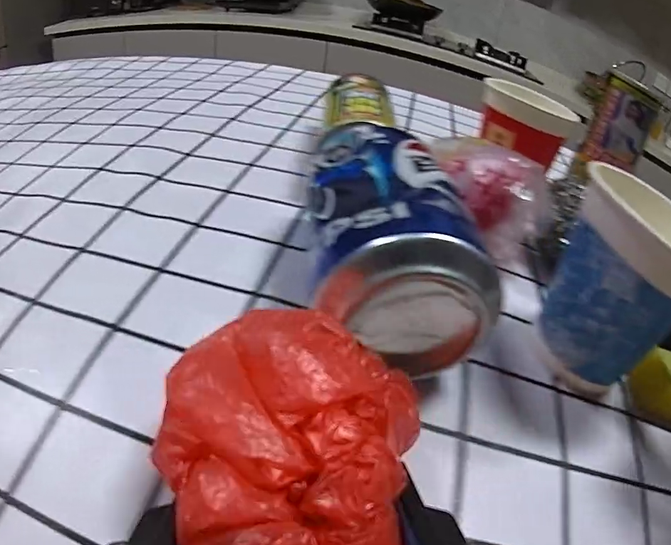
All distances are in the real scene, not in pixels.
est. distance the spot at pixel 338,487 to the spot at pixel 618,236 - 12.9cm.
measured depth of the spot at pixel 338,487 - 7.7cm.
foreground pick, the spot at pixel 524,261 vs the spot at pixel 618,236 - The spot at pixel 618,236.
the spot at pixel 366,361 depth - 10.0cm.
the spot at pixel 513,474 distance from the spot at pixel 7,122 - 48.1cm.
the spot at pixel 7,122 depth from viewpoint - 32.2cm.
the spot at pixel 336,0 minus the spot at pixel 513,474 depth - 168.4cm.
